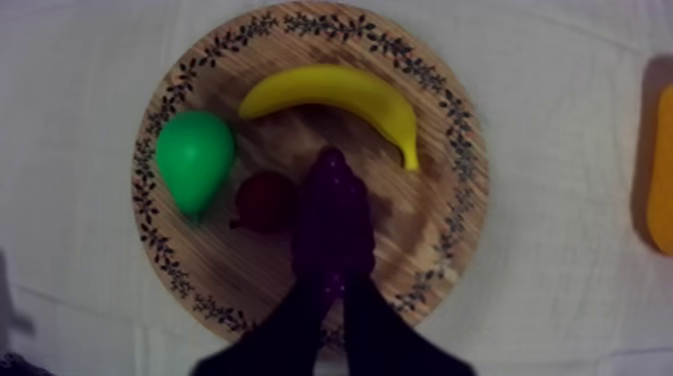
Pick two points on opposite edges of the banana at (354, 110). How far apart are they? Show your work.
True size ≈ 12.1 cm
Edge pixels: (261, 81), (415, 129)
Size in pixels = √((415 − 261)² + (129 − 81)²) = 161 px
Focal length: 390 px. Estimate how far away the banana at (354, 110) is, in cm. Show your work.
Distance from the camera = focal length × true size ÷ size in pixels = 390 × 12.1 ÷ 161 = 29.3 cm
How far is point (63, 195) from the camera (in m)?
0.318
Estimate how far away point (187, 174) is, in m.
0.267
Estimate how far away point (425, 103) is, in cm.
30.0
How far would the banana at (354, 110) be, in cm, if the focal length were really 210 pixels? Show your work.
Distance from the camera = focal length × true size ÷ size in pixels = 210 × 12.1 ÷ 161 = 15.8 cm
